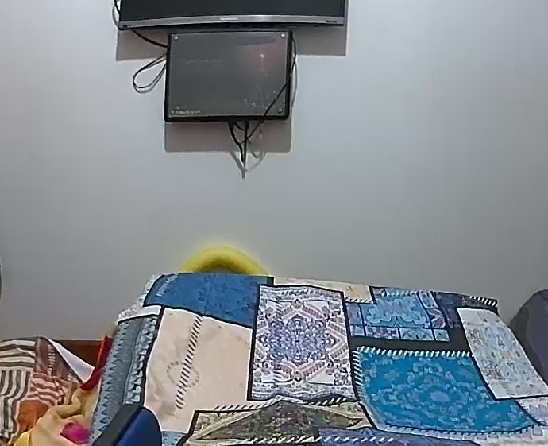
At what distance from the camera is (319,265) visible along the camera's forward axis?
64.79 inches

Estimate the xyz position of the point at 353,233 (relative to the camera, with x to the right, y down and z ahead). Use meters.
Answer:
(0.265, 0.034, 1.625)

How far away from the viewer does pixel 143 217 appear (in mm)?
1607

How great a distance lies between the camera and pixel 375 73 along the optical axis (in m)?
1.532

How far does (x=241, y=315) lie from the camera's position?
87.9cm

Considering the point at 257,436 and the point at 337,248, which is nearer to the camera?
the point at 257,436

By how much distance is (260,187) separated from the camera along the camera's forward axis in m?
1.596

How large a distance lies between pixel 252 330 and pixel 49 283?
1.108 meters

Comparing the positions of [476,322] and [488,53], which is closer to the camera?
[476,322]

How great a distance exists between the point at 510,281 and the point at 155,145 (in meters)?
1.361

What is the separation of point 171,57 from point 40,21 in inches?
21.88

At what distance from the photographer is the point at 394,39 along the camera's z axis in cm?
151.3

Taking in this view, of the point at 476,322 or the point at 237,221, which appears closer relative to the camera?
the point at 476,322

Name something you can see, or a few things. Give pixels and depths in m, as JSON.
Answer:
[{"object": "patchwork blue cloth", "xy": [411, 395], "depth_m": 0.707}]

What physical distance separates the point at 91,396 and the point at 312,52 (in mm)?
1211

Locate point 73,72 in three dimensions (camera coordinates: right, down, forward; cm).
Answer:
(-69.8, -51.4, 152.0)

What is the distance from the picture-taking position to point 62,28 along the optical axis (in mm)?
1493

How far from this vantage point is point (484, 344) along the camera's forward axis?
0.832 metres
